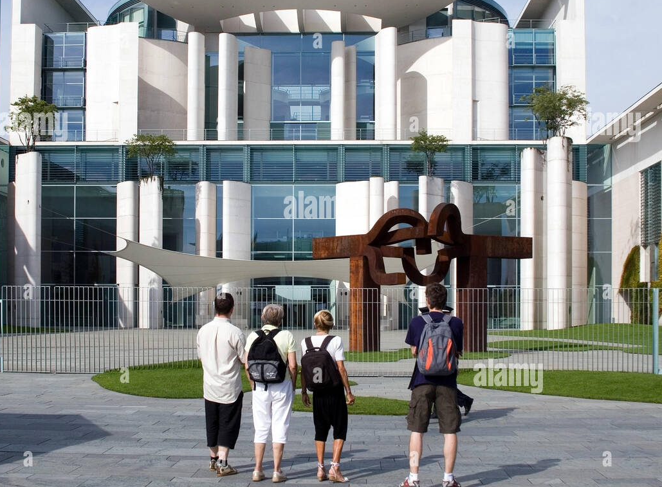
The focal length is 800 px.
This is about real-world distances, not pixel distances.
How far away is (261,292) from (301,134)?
1384 cm

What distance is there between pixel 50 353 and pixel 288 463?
10.5m

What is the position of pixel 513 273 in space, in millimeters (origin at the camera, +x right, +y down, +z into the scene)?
(8193, 1327, 35830)

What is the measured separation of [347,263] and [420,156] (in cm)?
1327

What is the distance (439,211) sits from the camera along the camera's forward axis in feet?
65.4

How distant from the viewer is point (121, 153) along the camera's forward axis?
3670cm

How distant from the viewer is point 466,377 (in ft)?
51.1

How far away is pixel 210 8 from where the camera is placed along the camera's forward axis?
40.9m

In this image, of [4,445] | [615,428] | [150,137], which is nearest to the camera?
[4,445]

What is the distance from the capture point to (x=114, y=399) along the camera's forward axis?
12.7m

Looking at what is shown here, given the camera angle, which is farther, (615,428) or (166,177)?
(166,177)

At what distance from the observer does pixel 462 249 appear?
20.9 meters

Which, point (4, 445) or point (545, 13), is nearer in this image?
point (4, 445)

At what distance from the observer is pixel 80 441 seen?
29.0 ft

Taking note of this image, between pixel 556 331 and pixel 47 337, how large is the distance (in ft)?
43.6

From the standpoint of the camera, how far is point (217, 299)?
23.0 ft

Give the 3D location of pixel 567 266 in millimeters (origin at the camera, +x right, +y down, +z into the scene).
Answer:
(9949, 948, 33699)

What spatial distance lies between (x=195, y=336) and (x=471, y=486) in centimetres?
1538

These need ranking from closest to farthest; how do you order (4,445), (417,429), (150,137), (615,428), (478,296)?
(417,429) → (4,445) → (615,428) → (478,296) → (150,137)

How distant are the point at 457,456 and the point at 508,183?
97.8 ft

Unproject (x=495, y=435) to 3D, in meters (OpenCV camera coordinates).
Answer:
(1.96, 2.29, 9.52)

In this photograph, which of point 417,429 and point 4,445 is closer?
point 417,429

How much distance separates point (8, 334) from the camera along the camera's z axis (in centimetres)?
2096
